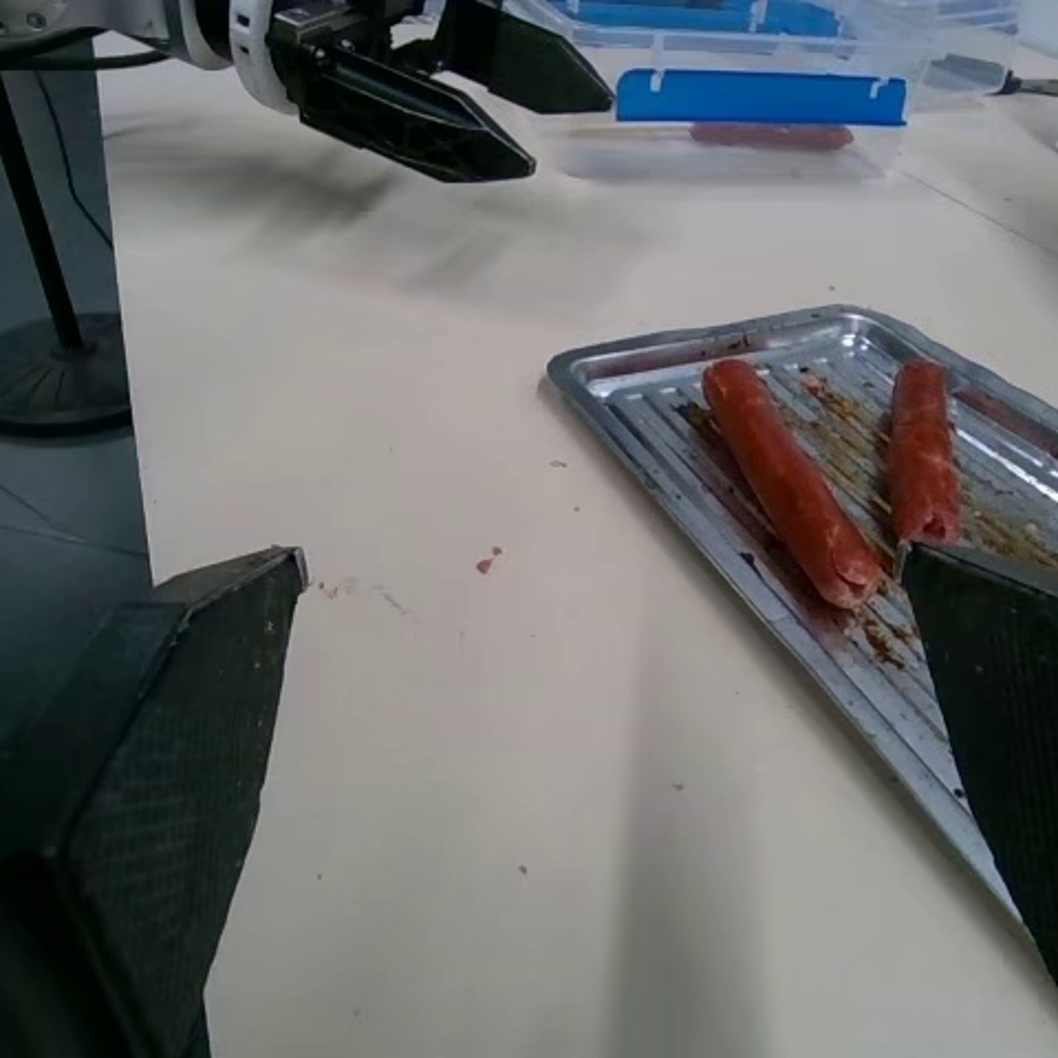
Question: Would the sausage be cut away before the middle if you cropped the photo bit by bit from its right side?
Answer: yes

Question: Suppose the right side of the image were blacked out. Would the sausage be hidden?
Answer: yes

